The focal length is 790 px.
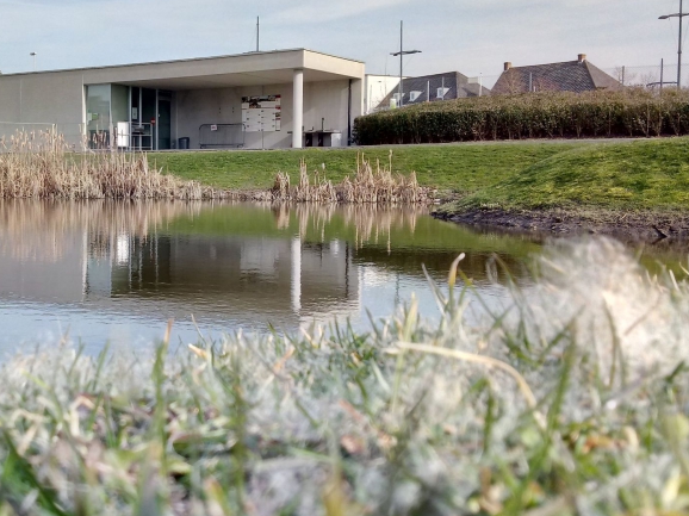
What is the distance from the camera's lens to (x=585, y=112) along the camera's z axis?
2178 centimetres

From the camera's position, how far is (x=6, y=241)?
22.1 feet

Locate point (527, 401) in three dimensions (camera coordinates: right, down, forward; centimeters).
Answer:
(26, 20, 113)

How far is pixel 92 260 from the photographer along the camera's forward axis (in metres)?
5.72

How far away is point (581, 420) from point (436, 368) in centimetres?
23

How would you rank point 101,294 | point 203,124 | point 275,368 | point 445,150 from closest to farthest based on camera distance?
point 275,368, point 101,294, point 445,150, point 203,124

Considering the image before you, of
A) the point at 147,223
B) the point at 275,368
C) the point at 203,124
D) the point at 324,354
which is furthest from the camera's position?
the point at 203,124

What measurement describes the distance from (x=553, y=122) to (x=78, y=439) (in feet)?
73.0

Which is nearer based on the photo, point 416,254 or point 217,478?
point 217,478

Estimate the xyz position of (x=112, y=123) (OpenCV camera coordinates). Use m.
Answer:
(-9.19, -5.34, 30.67)

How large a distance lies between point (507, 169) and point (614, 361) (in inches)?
617

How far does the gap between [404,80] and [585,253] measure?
138 feet

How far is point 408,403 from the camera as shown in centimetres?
114

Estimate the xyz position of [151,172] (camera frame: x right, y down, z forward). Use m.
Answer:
(-3.90, -1.74, 15.73)

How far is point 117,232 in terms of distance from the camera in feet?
26.1

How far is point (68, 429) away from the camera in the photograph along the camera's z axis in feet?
3.80

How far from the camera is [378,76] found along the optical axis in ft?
105

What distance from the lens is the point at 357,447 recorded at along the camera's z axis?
3.41ft

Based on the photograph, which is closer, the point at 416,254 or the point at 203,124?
the point at 416,254

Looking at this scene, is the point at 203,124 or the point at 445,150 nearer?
the point at 445,150

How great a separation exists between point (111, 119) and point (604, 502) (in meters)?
32.0

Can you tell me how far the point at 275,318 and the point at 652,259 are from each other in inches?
127

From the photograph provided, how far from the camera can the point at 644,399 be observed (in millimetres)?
1182
